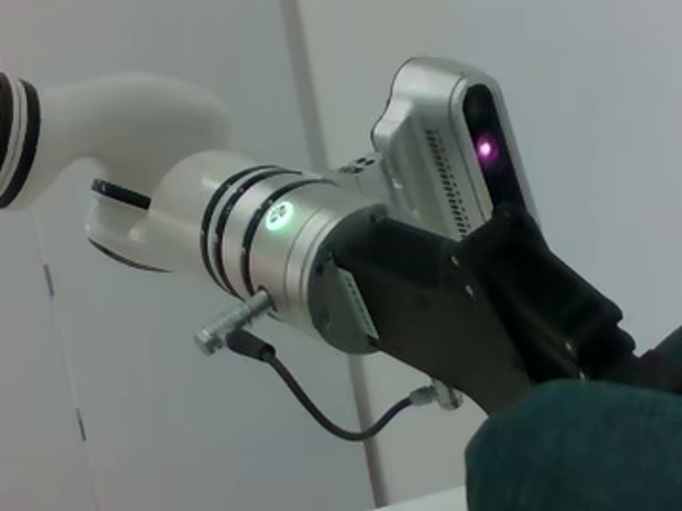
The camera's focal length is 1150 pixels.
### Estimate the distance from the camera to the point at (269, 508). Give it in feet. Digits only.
5

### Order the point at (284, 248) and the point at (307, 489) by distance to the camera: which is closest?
point at (284, 248)

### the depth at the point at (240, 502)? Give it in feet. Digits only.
5

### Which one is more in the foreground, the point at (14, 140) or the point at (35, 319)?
point at (14, 140)

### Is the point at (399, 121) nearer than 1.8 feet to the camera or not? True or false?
True.

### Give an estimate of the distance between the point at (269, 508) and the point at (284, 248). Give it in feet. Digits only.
4

